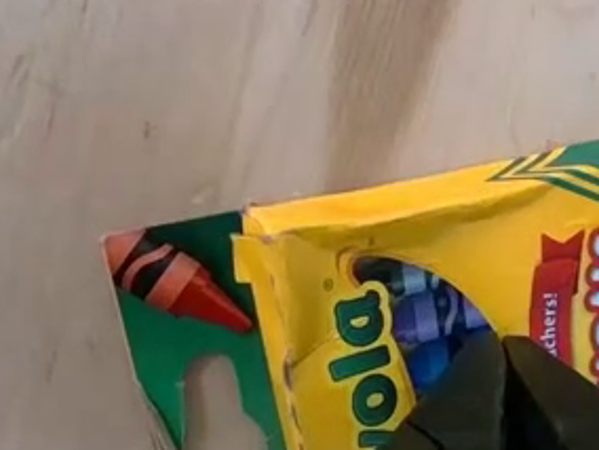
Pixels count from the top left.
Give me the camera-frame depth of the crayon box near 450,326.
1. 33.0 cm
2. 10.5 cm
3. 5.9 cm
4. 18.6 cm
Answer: 2.
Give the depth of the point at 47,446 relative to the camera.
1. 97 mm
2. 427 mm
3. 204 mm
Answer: 1.
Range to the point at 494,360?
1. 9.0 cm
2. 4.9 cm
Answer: 1.
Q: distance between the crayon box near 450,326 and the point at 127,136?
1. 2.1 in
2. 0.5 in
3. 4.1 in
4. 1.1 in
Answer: 1.
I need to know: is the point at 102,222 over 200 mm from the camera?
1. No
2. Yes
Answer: 1.
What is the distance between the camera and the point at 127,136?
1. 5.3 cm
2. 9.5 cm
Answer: 2.
